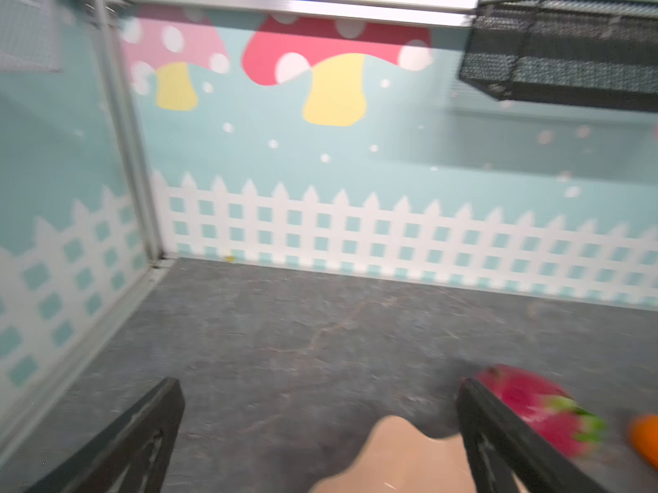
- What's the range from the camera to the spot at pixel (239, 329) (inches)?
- About 16.7 inches
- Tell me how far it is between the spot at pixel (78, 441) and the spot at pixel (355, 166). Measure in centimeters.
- About 50.3 centimeters
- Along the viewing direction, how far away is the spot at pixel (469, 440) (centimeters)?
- About 9.0 centimeters
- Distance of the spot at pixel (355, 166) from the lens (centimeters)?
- About 50.6 centimeters
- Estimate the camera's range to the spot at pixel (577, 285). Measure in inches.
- About 24.3 inches
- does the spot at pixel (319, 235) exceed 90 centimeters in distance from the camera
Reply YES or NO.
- NO
